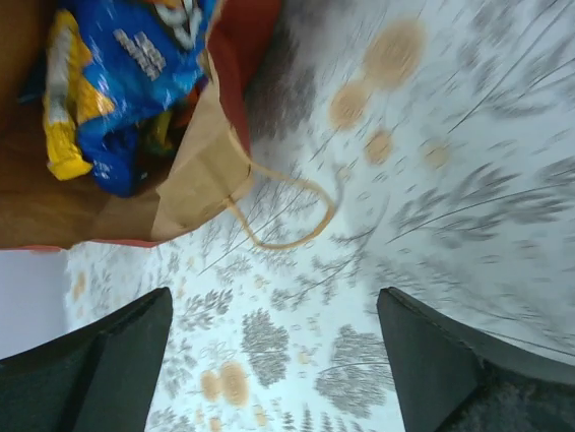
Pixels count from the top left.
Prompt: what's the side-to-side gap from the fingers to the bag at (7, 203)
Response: left: 20.0 cm

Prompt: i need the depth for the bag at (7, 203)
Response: about 29.3 cm

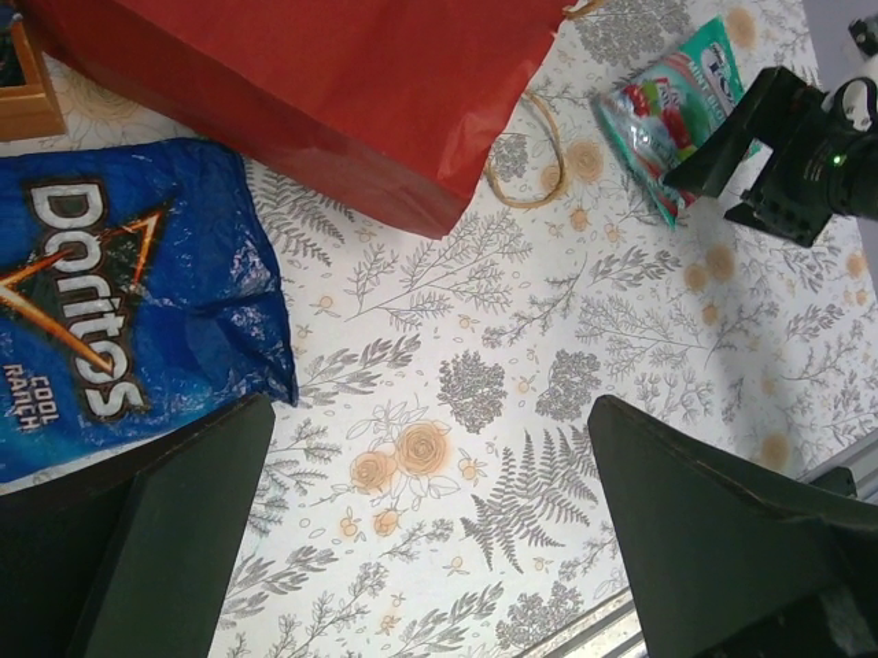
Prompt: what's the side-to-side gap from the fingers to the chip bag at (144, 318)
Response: left: 16.7 cm

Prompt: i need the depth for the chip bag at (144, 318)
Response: about 30.5 cm

